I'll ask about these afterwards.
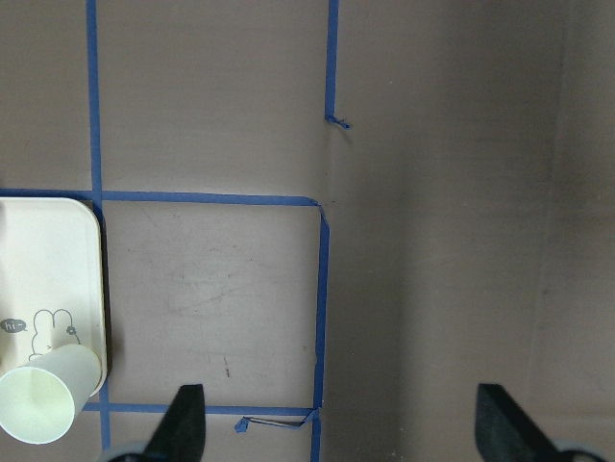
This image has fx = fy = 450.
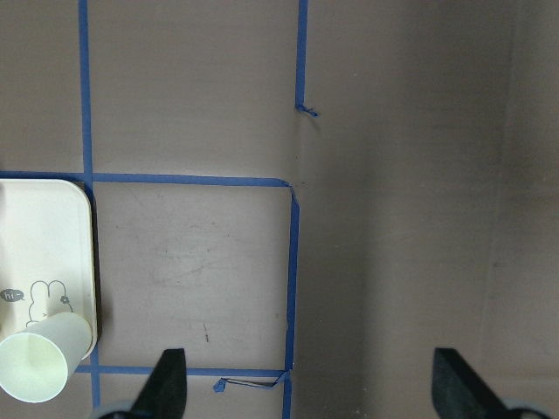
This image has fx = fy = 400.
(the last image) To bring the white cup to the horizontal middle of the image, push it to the right.
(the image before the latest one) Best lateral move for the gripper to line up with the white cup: left.
